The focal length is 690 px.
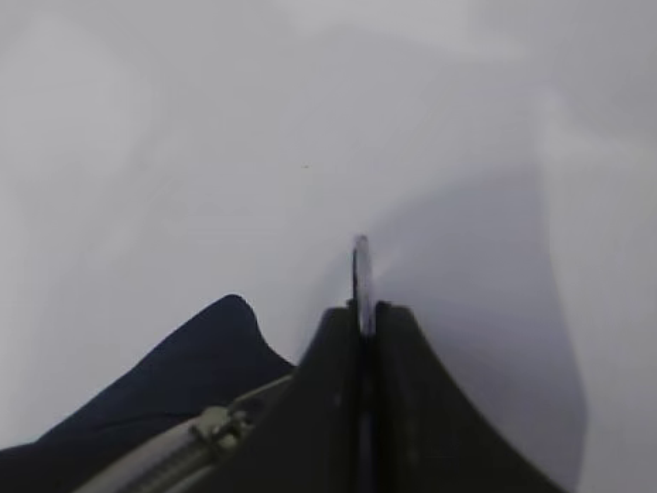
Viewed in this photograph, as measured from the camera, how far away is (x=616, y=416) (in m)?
0.228

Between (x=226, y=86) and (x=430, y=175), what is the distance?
122mm

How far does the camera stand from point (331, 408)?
8.5 cm

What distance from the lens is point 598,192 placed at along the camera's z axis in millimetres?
243

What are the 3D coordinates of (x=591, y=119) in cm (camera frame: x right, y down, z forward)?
(9.7, -4.7, 24.9)

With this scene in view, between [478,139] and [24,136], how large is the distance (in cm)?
26.9

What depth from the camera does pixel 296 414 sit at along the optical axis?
3.34 inches

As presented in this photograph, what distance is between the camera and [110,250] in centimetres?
35.4

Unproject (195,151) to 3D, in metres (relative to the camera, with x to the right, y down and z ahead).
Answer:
(-0.065, -0.046, 0.341)

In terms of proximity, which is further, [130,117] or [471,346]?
[130,117]

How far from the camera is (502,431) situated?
244mm

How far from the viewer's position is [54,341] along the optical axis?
1.166 feet

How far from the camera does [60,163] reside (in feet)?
1.266

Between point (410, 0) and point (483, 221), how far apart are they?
10.8 centimetres

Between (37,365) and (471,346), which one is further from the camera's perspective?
(37,365)

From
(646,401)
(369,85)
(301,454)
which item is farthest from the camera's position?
(369,85)

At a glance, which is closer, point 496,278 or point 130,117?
point 496,278

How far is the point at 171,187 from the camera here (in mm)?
344

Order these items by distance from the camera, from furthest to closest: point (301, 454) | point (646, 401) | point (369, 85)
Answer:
point (369, 85), point (646, 401), point (301, 454)

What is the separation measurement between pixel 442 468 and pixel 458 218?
202 mm

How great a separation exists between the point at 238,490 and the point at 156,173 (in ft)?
0.974

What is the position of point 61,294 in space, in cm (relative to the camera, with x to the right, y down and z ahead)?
(-13.3, 2.4, 36.1)

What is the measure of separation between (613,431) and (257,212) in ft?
0.562
